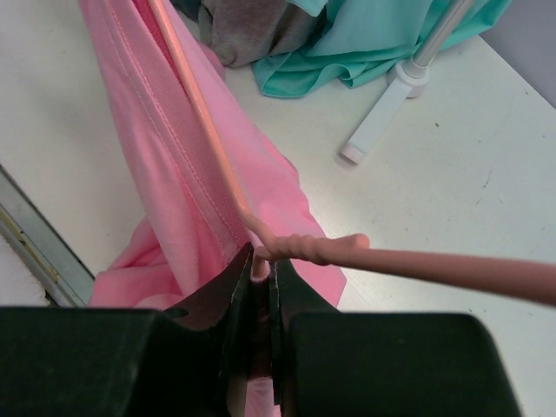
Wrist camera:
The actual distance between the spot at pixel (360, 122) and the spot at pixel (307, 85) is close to 8.9 centimeters.
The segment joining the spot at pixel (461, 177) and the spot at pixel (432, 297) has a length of 18.5 centimeters.
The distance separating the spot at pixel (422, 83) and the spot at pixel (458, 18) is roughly 9.8 centimeters.
